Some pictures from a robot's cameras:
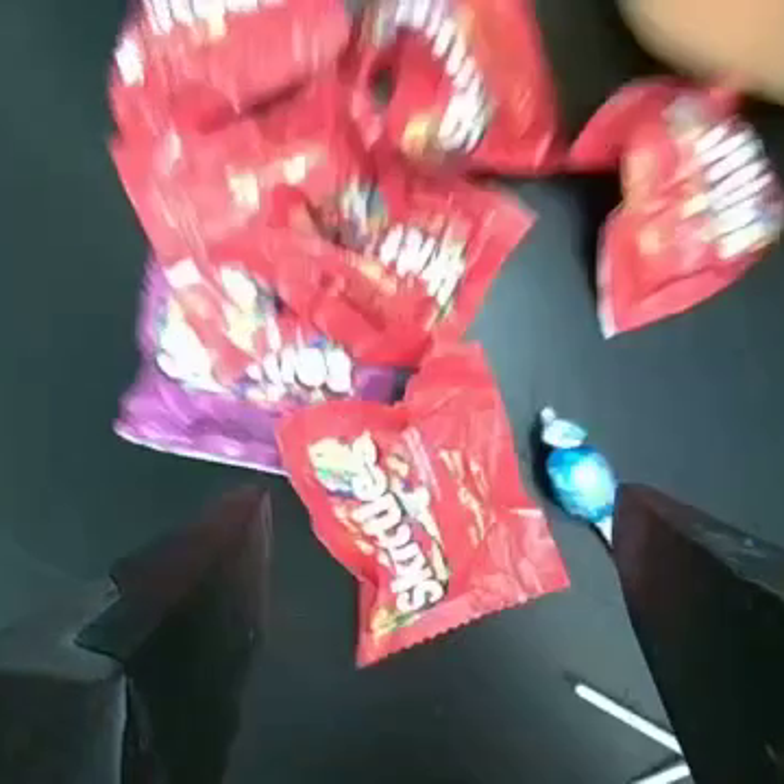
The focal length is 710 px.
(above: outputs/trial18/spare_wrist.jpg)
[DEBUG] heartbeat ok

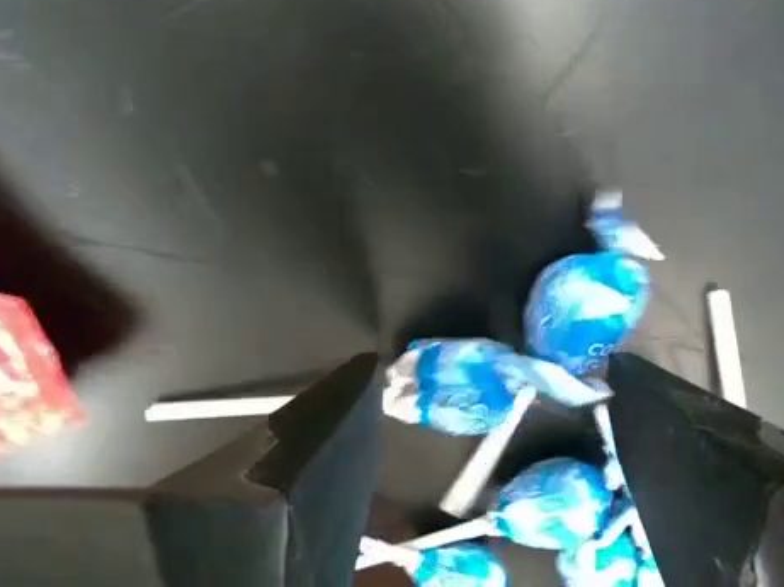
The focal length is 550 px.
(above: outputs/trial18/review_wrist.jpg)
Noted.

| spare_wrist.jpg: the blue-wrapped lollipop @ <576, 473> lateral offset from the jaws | 5.3 cm right. |
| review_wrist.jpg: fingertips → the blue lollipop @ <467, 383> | 0.9 cm. |
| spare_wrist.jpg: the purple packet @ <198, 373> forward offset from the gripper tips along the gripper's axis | 10.4 cm. |
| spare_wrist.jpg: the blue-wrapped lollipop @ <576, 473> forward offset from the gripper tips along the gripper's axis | 10.3 cm. |
